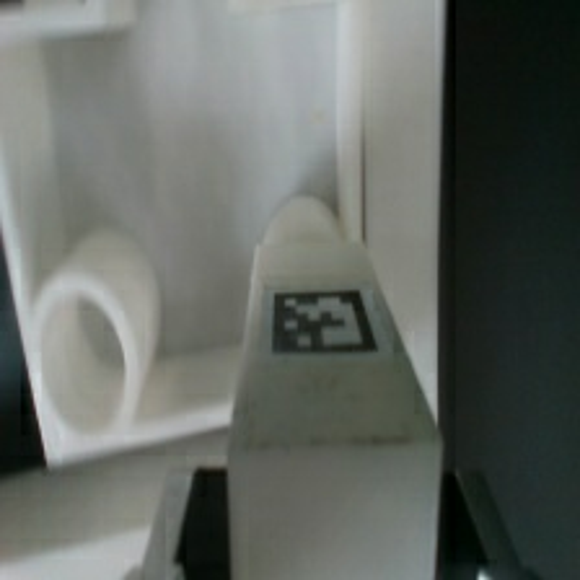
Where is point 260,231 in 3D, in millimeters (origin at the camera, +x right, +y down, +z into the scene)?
(-12, -11, 146)

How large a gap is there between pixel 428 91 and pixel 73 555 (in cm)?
13.7

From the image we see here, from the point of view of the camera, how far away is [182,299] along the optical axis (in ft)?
0.492

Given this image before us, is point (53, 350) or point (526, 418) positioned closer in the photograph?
point (53, 350)

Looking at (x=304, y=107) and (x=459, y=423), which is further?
(x=459, y=423)

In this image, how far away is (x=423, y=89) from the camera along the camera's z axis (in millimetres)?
110

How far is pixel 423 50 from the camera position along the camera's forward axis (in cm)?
10.8

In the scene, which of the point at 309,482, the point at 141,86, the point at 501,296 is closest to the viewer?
the point at 309,482

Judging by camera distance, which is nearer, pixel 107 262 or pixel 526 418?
pixel 107 262

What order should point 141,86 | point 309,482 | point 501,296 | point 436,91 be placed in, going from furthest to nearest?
point 501,296, point 141,86, point 436,91, point 309,482

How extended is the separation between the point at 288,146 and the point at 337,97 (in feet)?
0.062

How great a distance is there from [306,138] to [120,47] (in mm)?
62

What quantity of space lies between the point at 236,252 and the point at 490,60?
94mm

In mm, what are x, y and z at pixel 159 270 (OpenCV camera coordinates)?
(-49, -3, 147)

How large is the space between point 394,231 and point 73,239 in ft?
0.358

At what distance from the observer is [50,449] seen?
5.12 inches

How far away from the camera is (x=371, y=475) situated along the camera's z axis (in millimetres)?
61

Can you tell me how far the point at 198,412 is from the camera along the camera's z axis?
12.9cm

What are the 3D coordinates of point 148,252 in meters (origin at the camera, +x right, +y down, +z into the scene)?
(-0.052, -0.007, 0.146)

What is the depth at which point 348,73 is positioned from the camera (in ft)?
0.396

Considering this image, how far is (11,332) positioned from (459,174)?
0.165m

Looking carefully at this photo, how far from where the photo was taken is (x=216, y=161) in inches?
5.53

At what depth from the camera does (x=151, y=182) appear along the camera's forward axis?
14.1 centimetres
